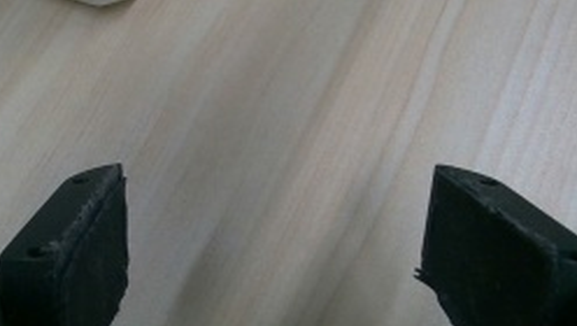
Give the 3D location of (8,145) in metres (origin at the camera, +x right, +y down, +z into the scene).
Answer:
(-0.081, -0.005, 0.138)

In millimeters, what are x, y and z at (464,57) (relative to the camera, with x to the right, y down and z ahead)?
(51, -31, 154)

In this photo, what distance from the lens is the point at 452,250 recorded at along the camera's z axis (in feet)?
0.311

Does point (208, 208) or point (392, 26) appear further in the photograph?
point (392, 26)

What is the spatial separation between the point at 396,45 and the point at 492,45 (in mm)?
28

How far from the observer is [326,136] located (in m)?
0.144

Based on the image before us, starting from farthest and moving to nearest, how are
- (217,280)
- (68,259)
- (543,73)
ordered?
(543,73), (217,280), (68,259)

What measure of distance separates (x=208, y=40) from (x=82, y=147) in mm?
49

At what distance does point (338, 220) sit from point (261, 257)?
0.023 metres

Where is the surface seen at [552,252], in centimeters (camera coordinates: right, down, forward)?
(3.6, 1.2, 7.3)

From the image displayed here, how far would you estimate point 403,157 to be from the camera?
0.143m

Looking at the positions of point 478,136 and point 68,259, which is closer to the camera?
point 68,259

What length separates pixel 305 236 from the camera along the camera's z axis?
134mm

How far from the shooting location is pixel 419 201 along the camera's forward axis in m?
0.139

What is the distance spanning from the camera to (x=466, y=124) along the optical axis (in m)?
0.147

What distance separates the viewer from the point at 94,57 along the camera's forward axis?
14.8cm

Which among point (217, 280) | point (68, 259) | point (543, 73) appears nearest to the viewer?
point (68, 259)

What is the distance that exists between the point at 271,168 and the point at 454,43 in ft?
0.221

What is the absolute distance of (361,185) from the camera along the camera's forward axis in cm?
14.0

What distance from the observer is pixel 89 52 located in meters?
0.148

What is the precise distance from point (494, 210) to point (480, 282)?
1.3 cm

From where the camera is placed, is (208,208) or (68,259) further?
(208,208)

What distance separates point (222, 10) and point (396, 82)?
2.25 inches
